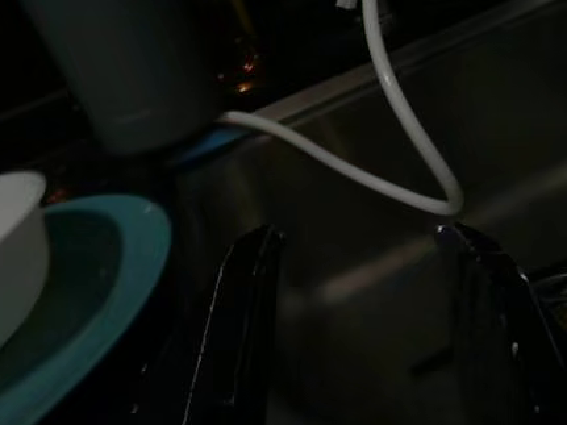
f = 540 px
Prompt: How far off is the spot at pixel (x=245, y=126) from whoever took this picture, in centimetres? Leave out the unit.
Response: 47.6

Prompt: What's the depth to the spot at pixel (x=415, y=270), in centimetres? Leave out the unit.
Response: 53.2

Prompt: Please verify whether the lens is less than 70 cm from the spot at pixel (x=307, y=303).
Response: yes

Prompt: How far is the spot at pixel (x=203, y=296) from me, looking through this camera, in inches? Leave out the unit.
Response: 3.2

